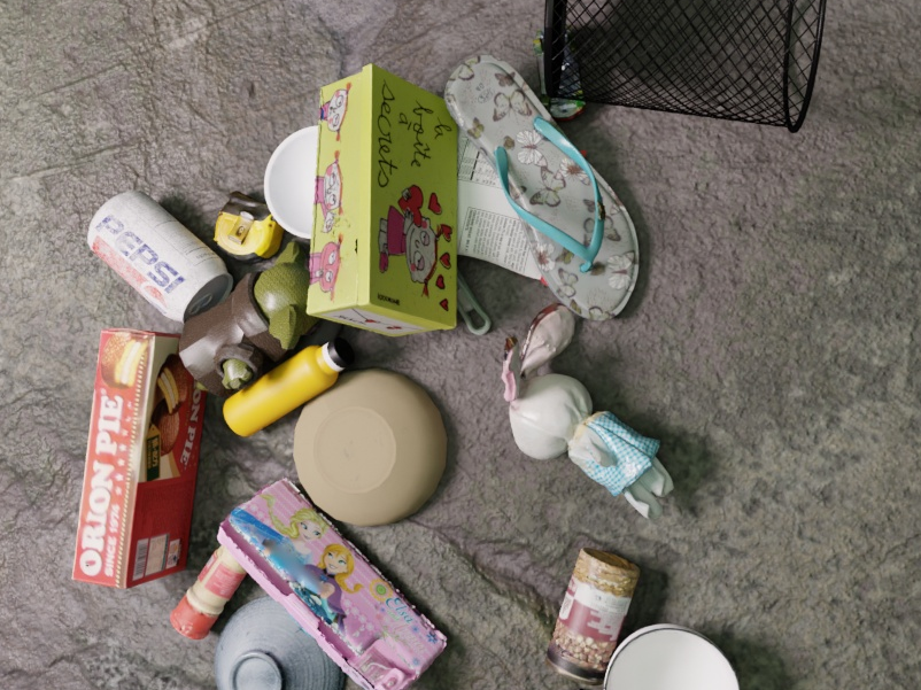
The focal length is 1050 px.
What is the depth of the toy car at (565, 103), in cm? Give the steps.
Edge pixels: (540, 31), (569, 120)
True span ≈ 8.8 cm
Span in pixels = √((569 − 540)² + (120 − 31)²) = 94 px
Distance from the camera = focal length × true span ÷ span in pixels = 1050 × 8.8 ÷ 94 = 98.3 cm
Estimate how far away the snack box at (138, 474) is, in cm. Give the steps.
Edge pixels: (155, 331), (125, 588)
True span ≈ 24.9 cm
Span in pixels = √((155 − 125)² + (588 − 331)²) = 259 px
Distance from the camera = focal length × true span ÷ span in pixels = 1050 × 24.9 ÷ 259 = 100.9 cm
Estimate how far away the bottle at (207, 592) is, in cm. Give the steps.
Edge pixels: (234, 559), (181, 634)
True span ≈ 9.0 cm
Span in pixels = √((234 − 181)² + (634 − 559)²) = 92 px
Distance from the camera = focal length × true span ÷ span in pixels = 1050 × 9.0 ÷ 92 = 102.7 cm
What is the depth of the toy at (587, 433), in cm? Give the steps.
Edge pixels: (533, 319), (661, 513)
True span ≈ 20.8 cm
Span in pixels = √((661 − 533)² + (513 − 319)²) = 232 px
Distance from the camera = focal length × true span ÷ span in pixels = 1050 × 20.8 ÷ 232 = 94.1 cm
